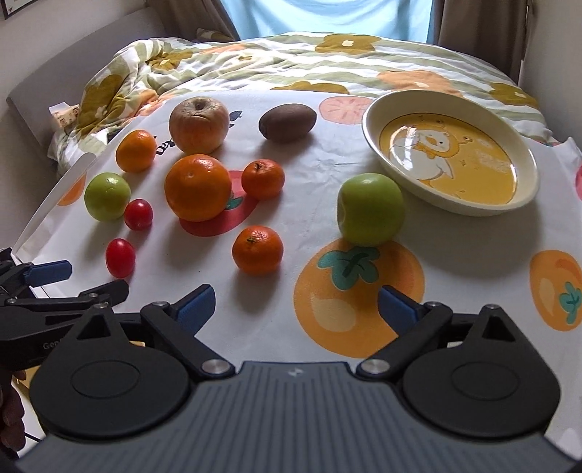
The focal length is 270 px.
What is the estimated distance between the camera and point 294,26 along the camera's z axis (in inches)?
52.89

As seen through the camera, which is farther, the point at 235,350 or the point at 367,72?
the point at 367,72

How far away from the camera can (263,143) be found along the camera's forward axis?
0.306 metres

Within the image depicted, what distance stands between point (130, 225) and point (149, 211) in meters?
0.025

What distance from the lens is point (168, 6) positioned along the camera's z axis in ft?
3.999

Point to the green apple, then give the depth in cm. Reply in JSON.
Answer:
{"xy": [370, 209], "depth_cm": 18.1}

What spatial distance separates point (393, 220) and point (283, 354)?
11.9 centimetres

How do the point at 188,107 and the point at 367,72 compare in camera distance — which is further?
the point at 367,72

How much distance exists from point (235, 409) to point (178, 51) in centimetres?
159.7

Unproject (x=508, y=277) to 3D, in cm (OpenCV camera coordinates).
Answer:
(17.8, 4.5, 17.0)

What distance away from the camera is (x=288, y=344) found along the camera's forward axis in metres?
0.170

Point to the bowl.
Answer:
[375, 135]

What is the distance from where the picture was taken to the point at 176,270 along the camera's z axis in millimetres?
217

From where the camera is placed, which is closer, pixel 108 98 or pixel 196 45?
pixel 108 98

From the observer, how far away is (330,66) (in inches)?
34.02

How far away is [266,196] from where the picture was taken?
243mm

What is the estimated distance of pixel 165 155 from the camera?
1.067 feet

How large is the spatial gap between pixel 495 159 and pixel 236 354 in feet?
1.064

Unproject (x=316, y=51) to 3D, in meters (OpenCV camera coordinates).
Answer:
(0.098, -0.739, 0.998)
